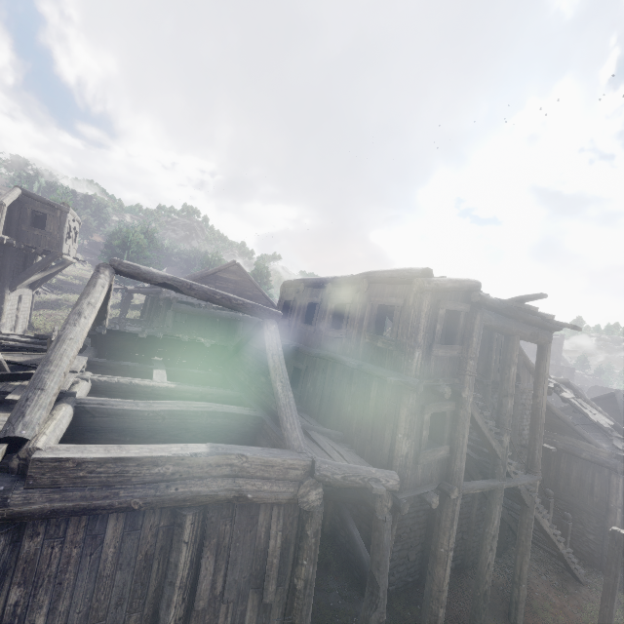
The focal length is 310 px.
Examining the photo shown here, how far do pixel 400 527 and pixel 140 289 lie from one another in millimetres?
23452

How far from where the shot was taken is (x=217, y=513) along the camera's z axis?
529 cm

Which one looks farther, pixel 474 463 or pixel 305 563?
pixel 474 463

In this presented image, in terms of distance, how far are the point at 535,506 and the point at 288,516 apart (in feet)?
33.9

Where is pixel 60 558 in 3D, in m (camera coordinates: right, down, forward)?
(-3.45, 3.39, 4.29)

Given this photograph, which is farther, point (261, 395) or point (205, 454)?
point (261, 395)

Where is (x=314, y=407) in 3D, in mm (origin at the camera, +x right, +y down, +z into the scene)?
(87, 3399, 11156)

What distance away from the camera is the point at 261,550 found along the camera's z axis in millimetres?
5656

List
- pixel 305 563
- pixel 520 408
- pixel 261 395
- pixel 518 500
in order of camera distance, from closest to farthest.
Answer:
pixel 305 563, pixel 261 395, pixel 518 500, pixel 520 408

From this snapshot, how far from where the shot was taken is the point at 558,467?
17.0m

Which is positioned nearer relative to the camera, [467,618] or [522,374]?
[467,618]

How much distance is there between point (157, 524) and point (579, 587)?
18373mm

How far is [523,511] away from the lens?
11.1 metres

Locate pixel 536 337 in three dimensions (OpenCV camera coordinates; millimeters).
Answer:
(7783, 895, 10805)

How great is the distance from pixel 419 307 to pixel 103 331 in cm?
984

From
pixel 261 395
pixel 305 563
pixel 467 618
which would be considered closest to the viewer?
pixel 305 563

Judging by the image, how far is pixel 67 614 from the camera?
4324 mm

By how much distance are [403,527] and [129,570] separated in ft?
30.6

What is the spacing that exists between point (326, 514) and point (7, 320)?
20.9 metres

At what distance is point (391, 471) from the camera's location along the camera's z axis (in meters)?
7.25

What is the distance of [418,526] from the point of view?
11.3 meters

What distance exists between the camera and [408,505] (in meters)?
7.51

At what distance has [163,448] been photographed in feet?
16.6
